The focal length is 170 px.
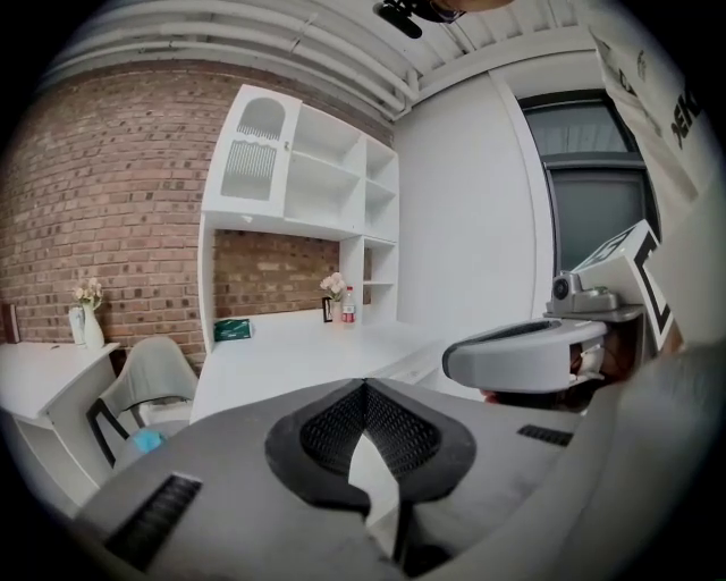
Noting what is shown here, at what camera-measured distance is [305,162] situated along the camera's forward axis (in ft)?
2.257

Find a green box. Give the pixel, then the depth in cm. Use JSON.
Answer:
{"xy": [233, 330], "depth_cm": 63.7}

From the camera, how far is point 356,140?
87.1 centimetres

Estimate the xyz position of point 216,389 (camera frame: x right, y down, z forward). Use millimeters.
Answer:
(-382, 262, 323)

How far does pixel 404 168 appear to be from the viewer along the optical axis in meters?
1.345

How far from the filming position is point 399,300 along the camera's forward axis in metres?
1.425

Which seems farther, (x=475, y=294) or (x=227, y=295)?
(x=475, y=294)

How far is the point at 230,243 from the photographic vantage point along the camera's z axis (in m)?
0.740

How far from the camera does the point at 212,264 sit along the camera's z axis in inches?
27.22

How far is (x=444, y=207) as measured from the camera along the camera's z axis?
1.093 metres

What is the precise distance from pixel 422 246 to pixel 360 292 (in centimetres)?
66.9

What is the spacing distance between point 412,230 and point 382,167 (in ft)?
1.781

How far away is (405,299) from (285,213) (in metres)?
1.065

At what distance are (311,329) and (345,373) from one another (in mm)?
467

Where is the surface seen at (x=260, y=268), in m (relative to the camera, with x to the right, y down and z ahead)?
(-0.565, -0.115, 0.854)

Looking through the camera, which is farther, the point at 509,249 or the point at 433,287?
the point at 433,287

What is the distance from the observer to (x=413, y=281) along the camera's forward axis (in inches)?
51.84

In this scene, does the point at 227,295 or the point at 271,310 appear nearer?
the point at 227,295

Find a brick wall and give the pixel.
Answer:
(102, 192)
